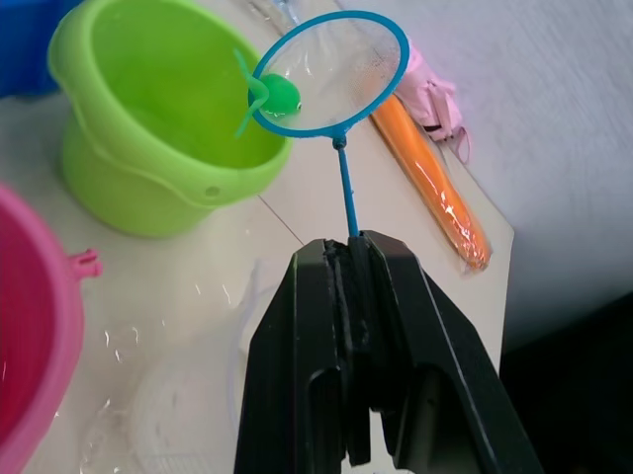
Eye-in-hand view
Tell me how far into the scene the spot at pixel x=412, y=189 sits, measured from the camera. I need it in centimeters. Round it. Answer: 52
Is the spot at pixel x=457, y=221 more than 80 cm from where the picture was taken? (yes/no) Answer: No.
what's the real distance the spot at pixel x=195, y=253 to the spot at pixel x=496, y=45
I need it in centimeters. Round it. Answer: 58
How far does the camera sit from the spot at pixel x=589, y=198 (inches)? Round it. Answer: 26
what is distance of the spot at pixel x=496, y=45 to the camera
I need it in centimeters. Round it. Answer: 60
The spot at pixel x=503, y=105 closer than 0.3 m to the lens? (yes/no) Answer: No.
